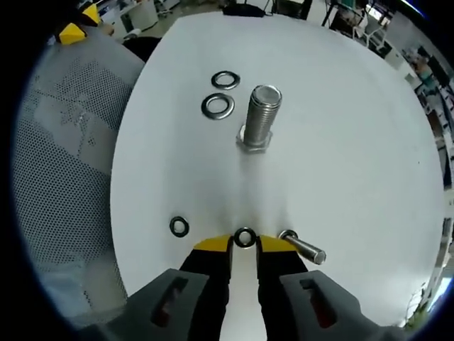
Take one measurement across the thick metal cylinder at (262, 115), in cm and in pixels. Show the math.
Real size ~ 1.8 cm
Edge pixels: (247, 113), (274, 118)
Size in pixels = sqrt((274 - 247)**2 + (118 - 113)**2) = 27 px
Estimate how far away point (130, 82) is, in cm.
17.5
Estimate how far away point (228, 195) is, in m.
0.133
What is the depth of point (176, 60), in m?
0.178
